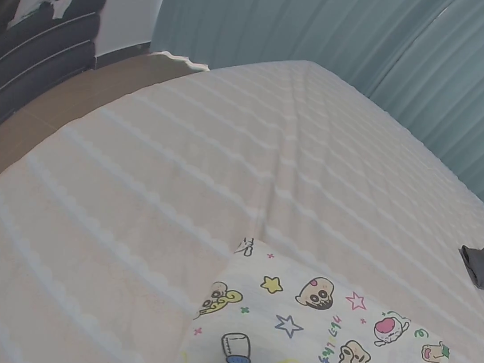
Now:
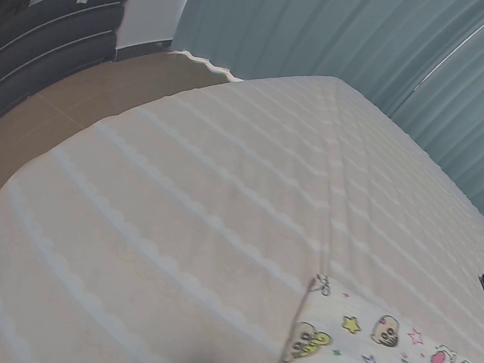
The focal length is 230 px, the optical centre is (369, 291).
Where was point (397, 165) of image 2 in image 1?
[368, 139]
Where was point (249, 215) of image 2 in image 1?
[186, 188]
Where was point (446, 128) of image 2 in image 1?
[428, 104]
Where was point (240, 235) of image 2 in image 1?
[174, 206]
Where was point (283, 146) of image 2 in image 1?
[234, 125]
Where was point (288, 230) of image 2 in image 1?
[224, 199]
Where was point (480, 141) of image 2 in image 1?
[465, 116]
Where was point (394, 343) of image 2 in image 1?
[327, 306]
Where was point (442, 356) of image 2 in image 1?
[390, 323]
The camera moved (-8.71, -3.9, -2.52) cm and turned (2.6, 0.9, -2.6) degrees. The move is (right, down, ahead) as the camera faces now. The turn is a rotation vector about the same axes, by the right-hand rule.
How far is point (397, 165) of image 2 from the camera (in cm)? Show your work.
In image 1: (368, 139)
Lens distortion: too large to triangulate
Estimated depth ~ 70.1 cm
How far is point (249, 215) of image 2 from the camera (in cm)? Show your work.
In image 1: (186, 188)
Lens distortion: too large to triangulate
Estimated depth ~ 26.7 cm
